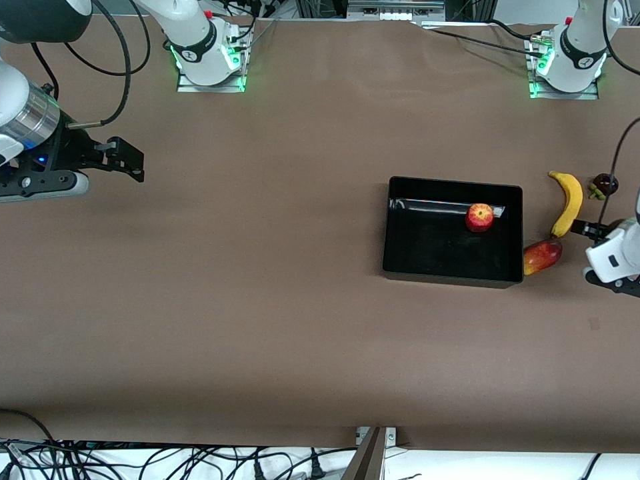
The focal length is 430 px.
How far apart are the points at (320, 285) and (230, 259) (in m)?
0.239
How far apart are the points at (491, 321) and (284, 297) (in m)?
0.507
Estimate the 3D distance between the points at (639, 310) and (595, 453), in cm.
34.9
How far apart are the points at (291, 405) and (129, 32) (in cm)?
119.9
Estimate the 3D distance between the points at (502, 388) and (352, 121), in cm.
79.6
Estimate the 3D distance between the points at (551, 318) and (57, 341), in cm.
117.7
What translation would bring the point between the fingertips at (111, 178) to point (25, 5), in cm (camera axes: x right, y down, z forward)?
8.5, -13.5, -27.4
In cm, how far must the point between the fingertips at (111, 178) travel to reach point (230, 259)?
41.9
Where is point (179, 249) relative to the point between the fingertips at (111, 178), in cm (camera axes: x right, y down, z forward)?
-7.6, 12.5, 39.4
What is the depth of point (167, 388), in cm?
99.5
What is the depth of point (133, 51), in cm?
129.9
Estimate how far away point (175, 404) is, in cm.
98.2
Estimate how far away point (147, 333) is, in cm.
103.3
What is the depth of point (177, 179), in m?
1.166
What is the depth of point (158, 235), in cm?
111.8
